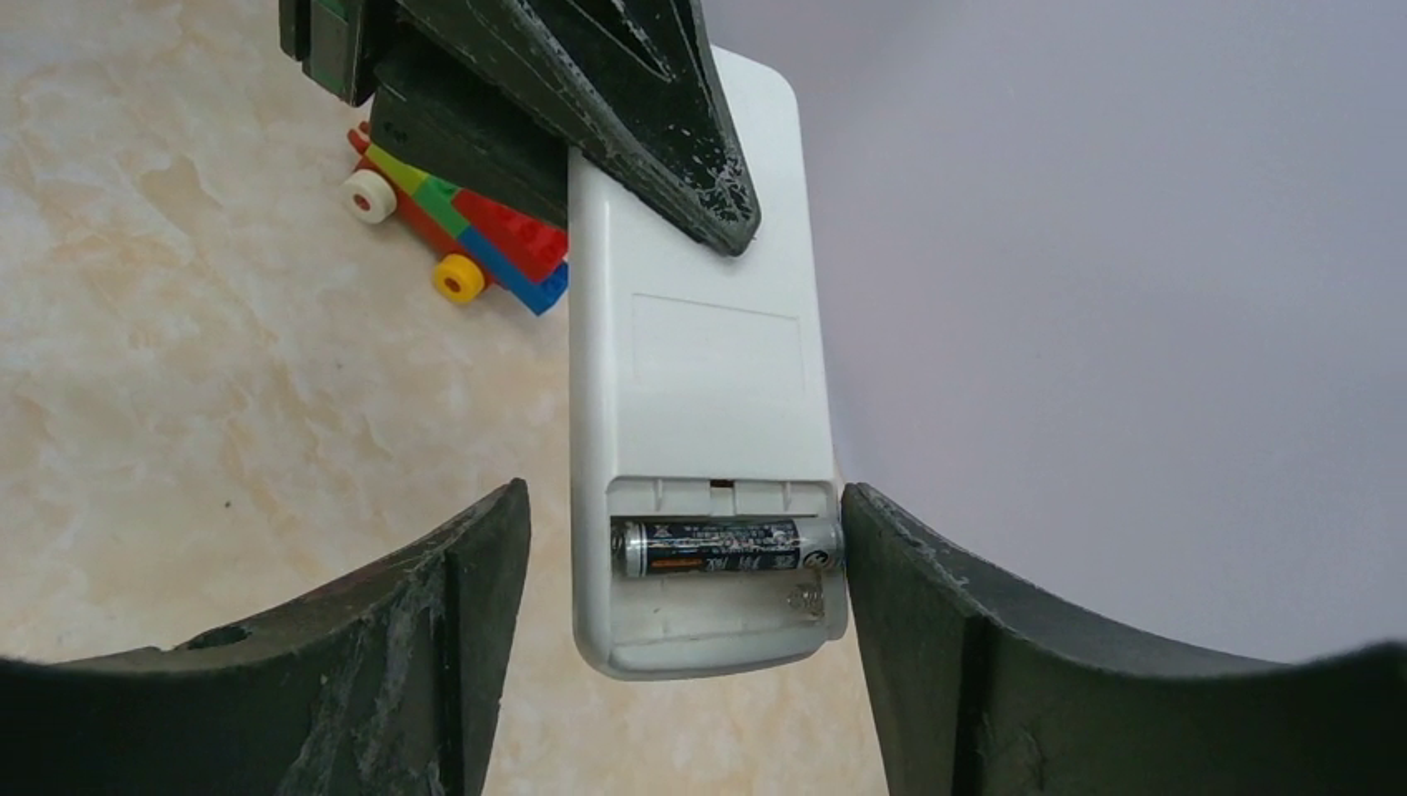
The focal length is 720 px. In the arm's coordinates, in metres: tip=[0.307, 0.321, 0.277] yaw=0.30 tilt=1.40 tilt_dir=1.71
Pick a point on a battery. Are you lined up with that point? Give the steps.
Battery: pixel (720, 543)
Going straight down, the gripper lands at: (684, 501)
Offset right in the image ≈ -0.006 m (measured in the arm's xy plane; from this camera angle, the point appears right of the landing spot)
Offset up in the image ≈ -0.014 m
Image right, in the arm's axes = (cos(yaw), sin(yaw)) = (cos(0.30), sin(0.30)) = (0.955, 0.296)
Image up, in the arm's axes = (-sin(yaw), cos(yaw)) = (-0.296, 0.955)
Move = offset right * image right + offset up * image up = -0.006 * (0.955, 0.296) + (-0.014) * (-0.296, 0.955) = (-0.002, -0.015) m
Goal = tip + move = (0.307, 0.321) + (-0.002, -0.015) = (0.305, 0.306) m
Length of the move = sqrt((-0.002)^2 + (-0.015)^2) = 0.015 m
Lined up (within 0.02 m)? 0.015 < 0.02, so yes
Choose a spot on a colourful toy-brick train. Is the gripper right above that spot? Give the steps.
Colourful toy-brick train: pixel (500, 249)
Going straight down, the gripper lands at: (684, 501)
Offset right in the image ≈ 0.042 m (measured in the arm's xy plane; from this camera angle, the point appears left of the landing spot)
Offset up in the image ≈ 0.210 m
Image right, in the arm's axes = (cos(yaw), sin(yaw)) = (cos(0.30), sin(0.30)) = (0.955, 0.296)
Image up, in the arm's axes = (-sin(yaw), cos(yaw)) = (-0.296, 0.955)
Move = offset right * image right + offset up * image up = 0.042 * (0.955, 0.296) + 0.210 * (-0.296, 0.955) = (-0.022, 0.213) m
Goal = tip + move = (0.307, 0.321) + (-0.022, 0.213) = (0.285, 0.534) m
Length of the move = sqrt((-0.022)^2 + 0.213^2) = 0.214 m
Lined up (within 0.02 m)? 0.214 >= 0.02, so no
